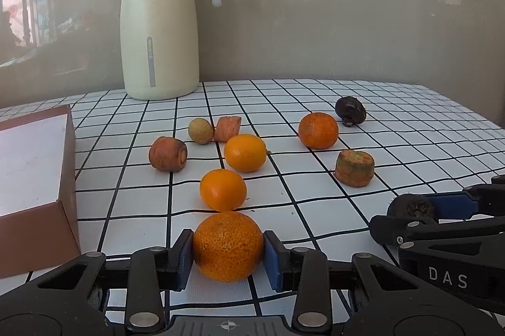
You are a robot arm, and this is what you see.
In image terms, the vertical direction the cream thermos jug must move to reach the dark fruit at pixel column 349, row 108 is down.
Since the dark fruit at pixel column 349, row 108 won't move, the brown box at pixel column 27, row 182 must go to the right in the image to meet it.
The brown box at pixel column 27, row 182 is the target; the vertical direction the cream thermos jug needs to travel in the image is down.
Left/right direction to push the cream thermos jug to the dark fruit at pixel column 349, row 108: right.
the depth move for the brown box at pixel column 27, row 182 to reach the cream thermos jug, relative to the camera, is farther
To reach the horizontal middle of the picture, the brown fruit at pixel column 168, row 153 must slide right.
